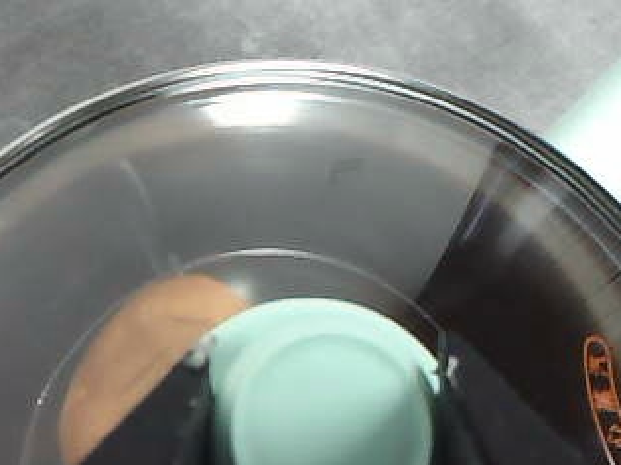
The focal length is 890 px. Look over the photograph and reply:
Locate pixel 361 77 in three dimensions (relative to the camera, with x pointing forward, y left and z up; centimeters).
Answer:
(17.2, -1.0, 3.0)

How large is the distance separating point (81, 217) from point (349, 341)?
7.4cm

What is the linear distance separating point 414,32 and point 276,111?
0.637 ft

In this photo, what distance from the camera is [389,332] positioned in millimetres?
117

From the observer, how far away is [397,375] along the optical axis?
0.372 ft

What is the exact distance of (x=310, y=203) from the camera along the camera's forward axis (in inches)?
7.03

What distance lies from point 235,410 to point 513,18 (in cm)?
28.6

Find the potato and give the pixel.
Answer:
[142, 345]

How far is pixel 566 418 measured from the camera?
0.549ft

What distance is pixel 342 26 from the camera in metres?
0.348

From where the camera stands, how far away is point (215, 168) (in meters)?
0.173

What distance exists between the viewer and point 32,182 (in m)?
0.162

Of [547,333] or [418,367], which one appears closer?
[418,367]

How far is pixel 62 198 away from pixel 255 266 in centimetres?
4.0

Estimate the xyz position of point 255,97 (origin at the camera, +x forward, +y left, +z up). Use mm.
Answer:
(170, 11, 26)

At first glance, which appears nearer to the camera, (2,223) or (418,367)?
(418,367)

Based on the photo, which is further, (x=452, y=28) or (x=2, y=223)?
(x=452, y=28)

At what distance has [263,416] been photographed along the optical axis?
0.110 meters
